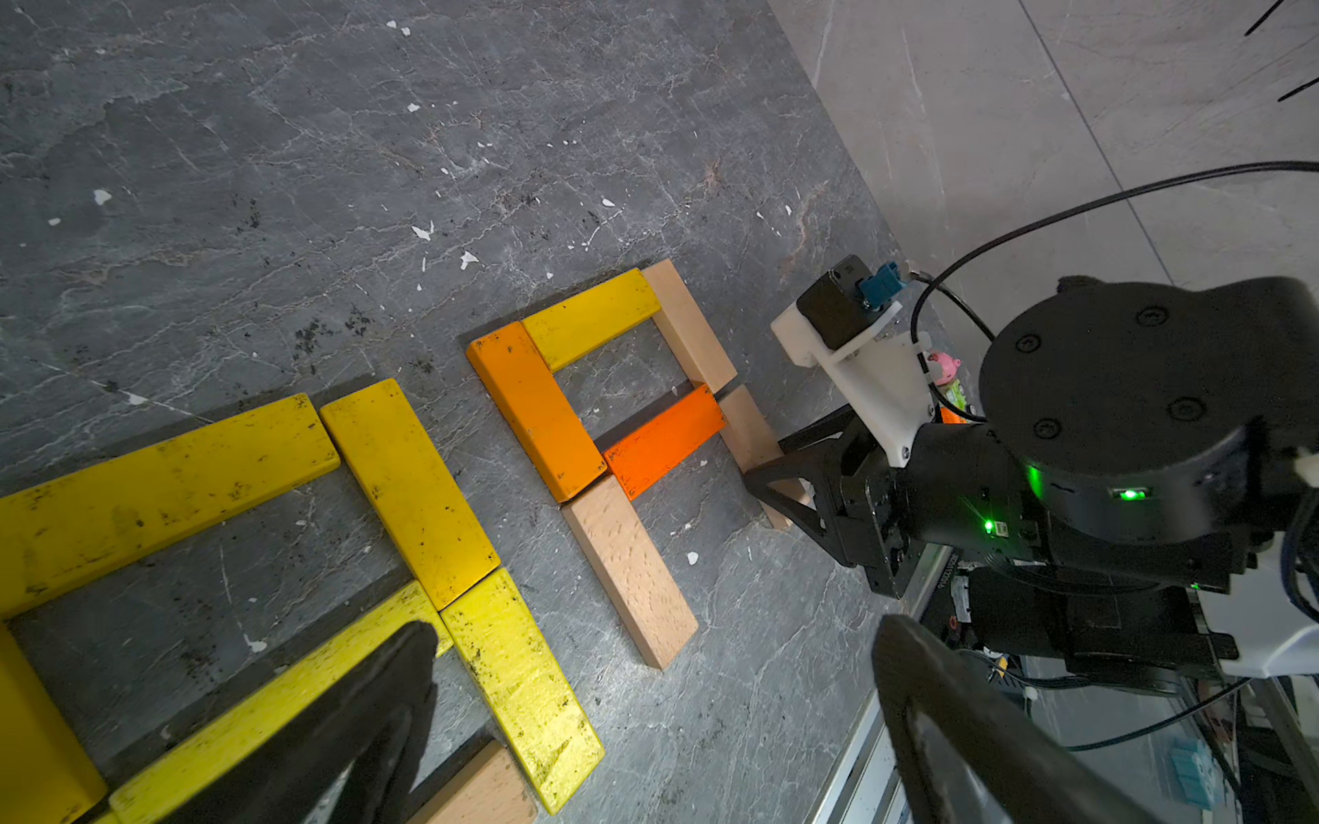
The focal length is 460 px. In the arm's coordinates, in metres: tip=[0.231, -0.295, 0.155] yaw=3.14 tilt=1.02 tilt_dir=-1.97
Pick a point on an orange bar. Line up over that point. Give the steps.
Orange bar: pixel (652, 450)
Going straight down, the gripper lands at: (499, 639)
Gap right in the image ~ 0.073 m
Gap up in the image ~ 0.089 m
Image right, in the arm's axes = (cos(yaw), sin(yaw)) = (cos(3.14), sin(3.14)) = (-1.000, 0.002)
Image up, in the arm's axes = (-sin(yaw), cos(yaw)) = (-0.002, -1.000)
Move = gap right * image right + gap up * image up = 0.073 * (-1.000, 0.002) + 0.089 * (-0.002, -1.000) = (-0.073, -0.089) m
Goal = tip + move = (0.231, -0.295) + (-0.073, -0.089) = (0.158, -0.384) m
Distance to move = sqrt((-0.073)**2 + (-0.089)**2) = 0.115 m
Already lined up (within 0.02 m)? 0.115 >= 0.02, so no
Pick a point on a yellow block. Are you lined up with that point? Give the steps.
Yellow block: pixel (208, 490)
Going straight down, the gripper lands at: (499, 639)
Gap right in the image ~ -0.106 m
Gap up in the image ~ 0.045 m
Image right, in the arm's axes = (cos(yaw), sin(yaw)) = (cos(3.14), sin(3.14)) = (-1.000, 0.002)
Image up, in the arm's axes = (-sin(yaw), cos(yaw)) = (-0.002, -1.000)
Move = gap right * image right + gap up * image up = -0.106 * (-1.000, 0.002) + 0.045 * (-0.002, -1.000) = (0.106, -0.045) m
Goal = tip + move = (0.231, -0.295) + (0.106, -0.045) = (0.337, -0.340) m
Distance to move = sqrt(0.106**2 + (-0.045)**2) = 0.115 m
Lined up (within 0.02 m)? 0.115 >= 0.02, so no
